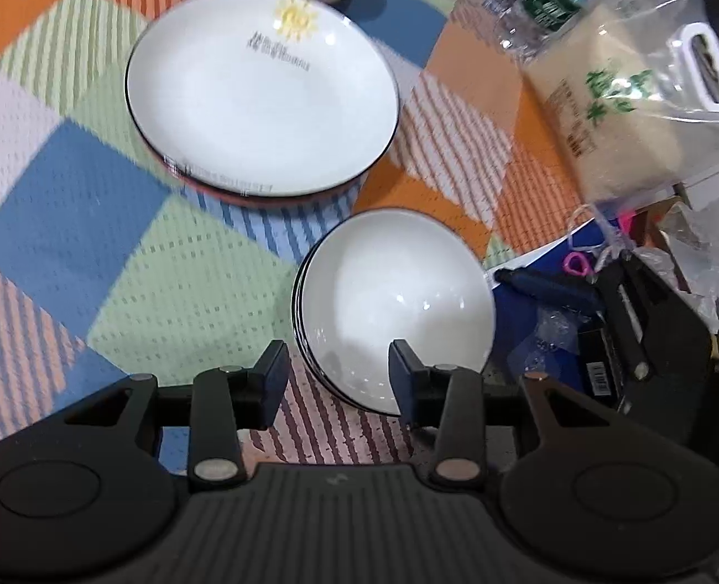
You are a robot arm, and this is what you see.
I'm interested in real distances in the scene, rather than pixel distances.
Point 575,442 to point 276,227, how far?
0.261 metres
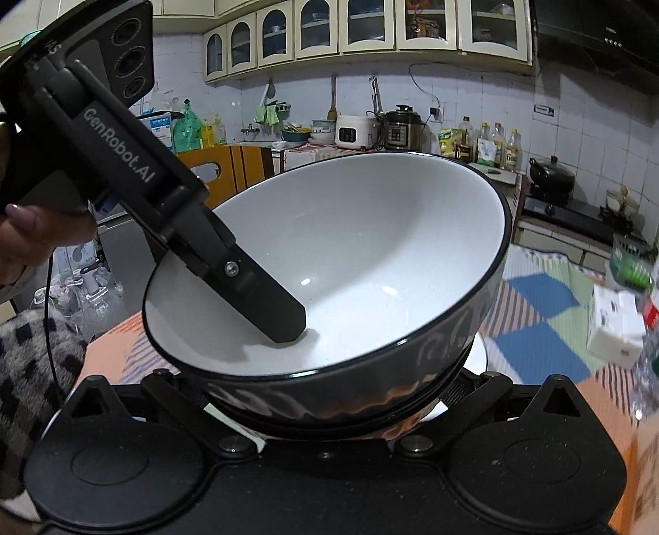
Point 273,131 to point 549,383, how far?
2.556 metres
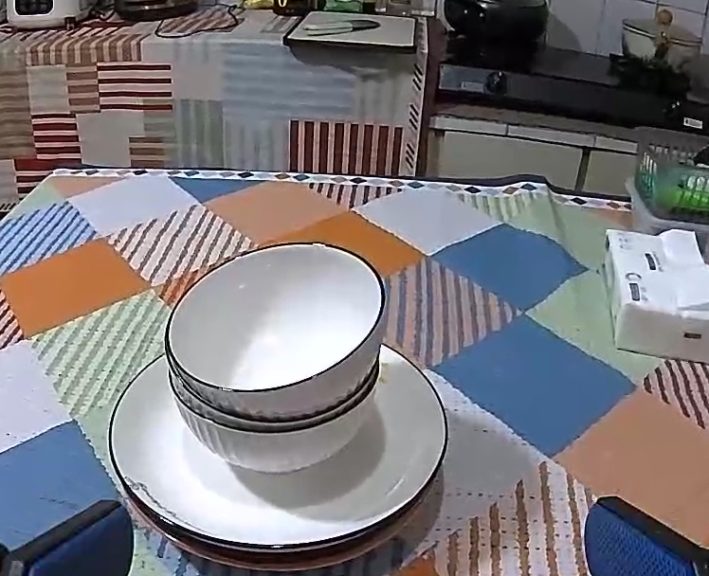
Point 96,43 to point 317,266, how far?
1.342 metres
